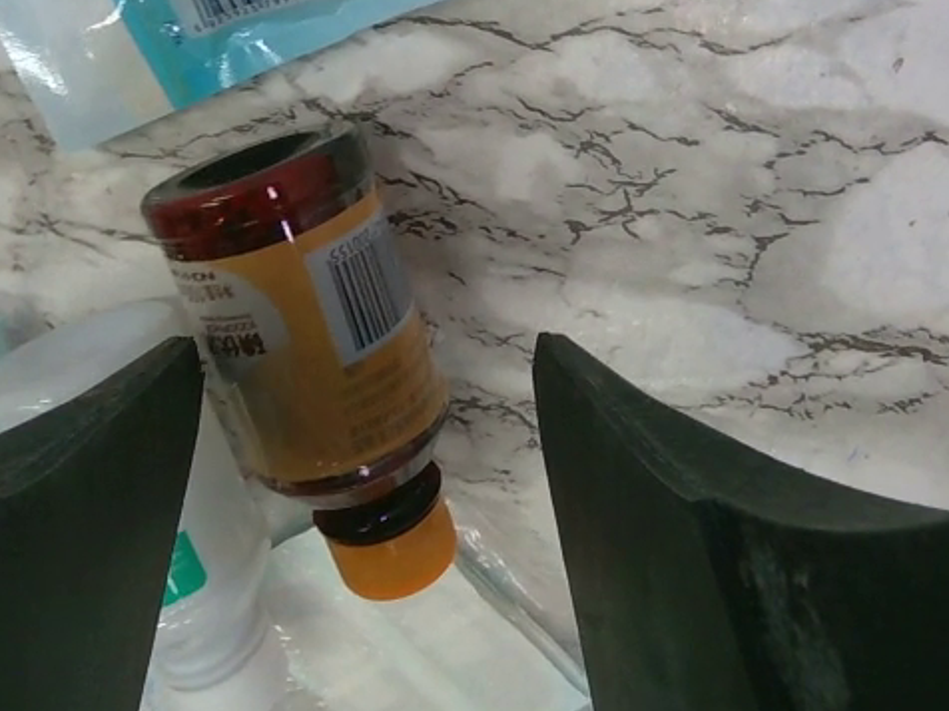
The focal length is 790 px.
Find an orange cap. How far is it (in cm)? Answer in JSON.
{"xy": [393, 568], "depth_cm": 16.7}
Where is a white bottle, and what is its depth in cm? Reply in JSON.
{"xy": [220, 672], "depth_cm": 17.9}
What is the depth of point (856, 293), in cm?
17.7
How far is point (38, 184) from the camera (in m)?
0.181
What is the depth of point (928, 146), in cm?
16.5
